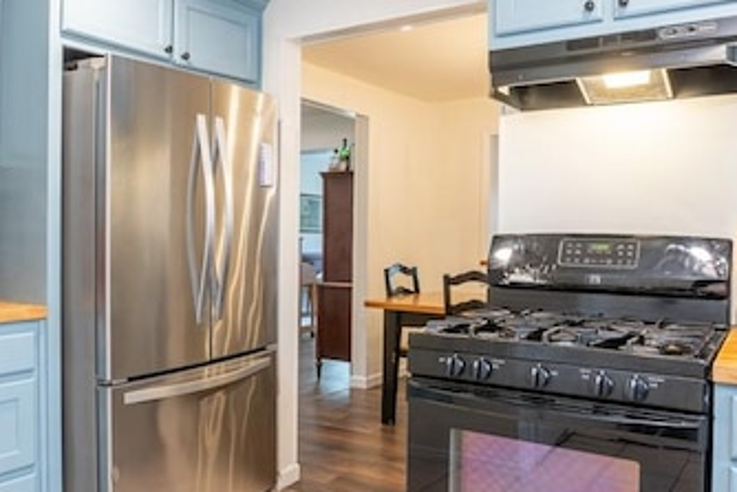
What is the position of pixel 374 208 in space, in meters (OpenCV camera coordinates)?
(0.04, -0.30, 5.32)

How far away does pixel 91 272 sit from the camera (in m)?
2.27

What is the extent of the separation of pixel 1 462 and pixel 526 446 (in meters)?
1.68

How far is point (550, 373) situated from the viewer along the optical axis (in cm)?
169

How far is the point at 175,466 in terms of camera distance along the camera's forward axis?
2.46 meters

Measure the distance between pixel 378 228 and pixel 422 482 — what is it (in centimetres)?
358

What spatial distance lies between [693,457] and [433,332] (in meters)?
0.70

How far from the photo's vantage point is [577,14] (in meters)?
2.08

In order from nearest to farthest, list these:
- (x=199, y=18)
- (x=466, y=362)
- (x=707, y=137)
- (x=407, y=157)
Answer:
(x=466, y=362), (x=707, y=137), (x=199, y=18), (x=407, y=157)

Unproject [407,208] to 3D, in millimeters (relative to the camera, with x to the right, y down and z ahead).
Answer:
(323, -321, 5773)

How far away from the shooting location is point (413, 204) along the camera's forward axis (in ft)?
19.2

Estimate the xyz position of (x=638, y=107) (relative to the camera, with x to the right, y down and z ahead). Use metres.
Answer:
(0.93, -0.48, 2.36)

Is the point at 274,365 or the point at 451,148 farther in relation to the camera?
the point at 451,148

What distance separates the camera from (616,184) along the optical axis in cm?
239

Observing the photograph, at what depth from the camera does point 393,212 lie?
559cm

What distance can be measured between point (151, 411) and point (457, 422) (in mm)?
1147

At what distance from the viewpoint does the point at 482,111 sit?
231 inches

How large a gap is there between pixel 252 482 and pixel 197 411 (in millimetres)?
491

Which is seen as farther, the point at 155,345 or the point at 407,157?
the point at 407,157

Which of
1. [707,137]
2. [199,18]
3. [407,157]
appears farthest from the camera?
[407,157]

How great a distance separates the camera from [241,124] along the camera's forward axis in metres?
2.71

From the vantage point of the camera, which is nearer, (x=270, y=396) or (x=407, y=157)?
(x=270, y=396)

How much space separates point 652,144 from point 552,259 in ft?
1.68
